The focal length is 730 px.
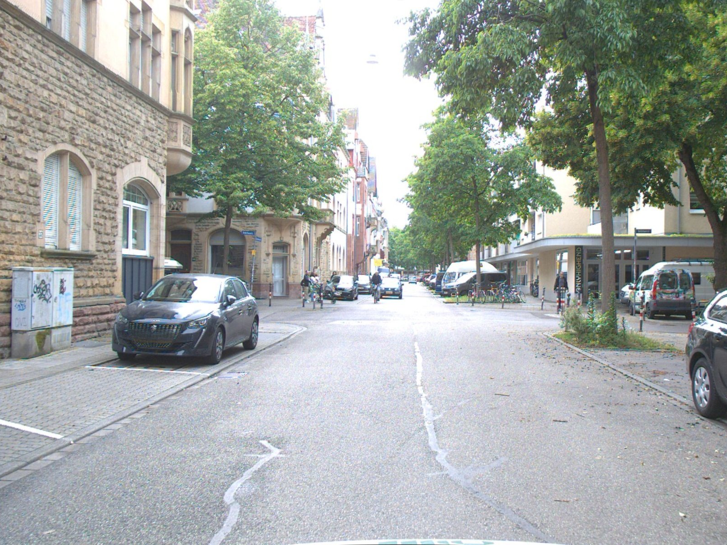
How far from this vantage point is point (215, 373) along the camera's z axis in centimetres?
1167

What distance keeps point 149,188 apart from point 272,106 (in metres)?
12.4

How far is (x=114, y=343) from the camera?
1463 centimetres

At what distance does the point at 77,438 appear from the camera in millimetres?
6997

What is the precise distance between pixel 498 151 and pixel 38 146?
107 feet

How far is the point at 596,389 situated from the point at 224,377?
5.50 meters

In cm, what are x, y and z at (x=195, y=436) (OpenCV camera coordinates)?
(-158, 148, 702)

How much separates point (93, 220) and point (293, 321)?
9697mm

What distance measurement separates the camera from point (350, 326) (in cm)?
2151

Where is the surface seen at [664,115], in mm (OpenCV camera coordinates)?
(9804, -4891, 23441)

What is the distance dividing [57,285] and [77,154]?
2.90 m

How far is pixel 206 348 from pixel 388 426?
538 cm

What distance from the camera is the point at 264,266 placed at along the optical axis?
41.6 metres

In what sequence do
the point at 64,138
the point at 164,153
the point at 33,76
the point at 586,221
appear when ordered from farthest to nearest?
the point at 586,221 → the point at 164,153 → the point at 64,138 → the point at 33,76

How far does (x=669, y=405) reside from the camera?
8.64 metres

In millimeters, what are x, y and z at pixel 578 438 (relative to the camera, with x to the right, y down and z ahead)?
(2012, 1484, 6786)

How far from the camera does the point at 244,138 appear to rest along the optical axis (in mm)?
30707

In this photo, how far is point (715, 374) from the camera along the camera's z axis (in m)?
7.97

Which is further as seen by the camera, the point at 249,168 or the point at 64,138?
the point at 249,168

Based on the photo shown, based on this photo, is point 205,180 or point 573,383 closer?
point 573,383

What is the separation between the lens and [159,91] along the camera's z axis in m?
19.0

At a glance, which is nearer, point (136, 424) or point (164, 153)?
point (136, 424)

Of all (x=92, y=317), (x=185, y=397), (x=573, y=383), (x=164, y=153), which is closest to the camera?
(x=185, y=397)
